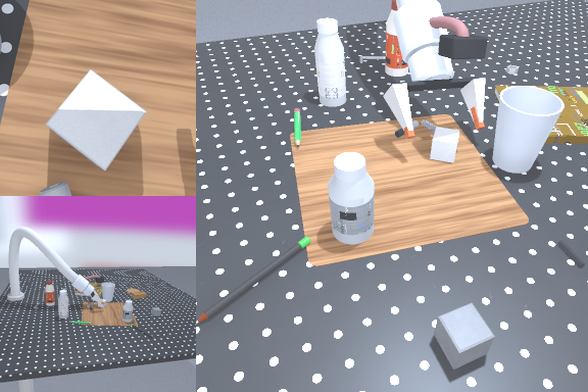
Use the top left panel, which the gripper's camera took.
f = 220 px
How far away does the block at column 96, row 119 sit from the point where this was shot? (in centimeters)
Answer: 9.8 centimetres or so.
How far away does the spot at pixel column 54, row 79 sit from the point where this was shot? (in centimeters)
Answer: 13.3 centimetres or so.
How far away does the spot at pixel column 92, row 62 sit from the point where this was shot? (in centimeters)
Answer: 13.9 centimetres or so.
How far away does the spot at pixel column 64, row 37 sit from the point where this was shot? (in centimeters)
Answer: 14.1 centimetres or so.
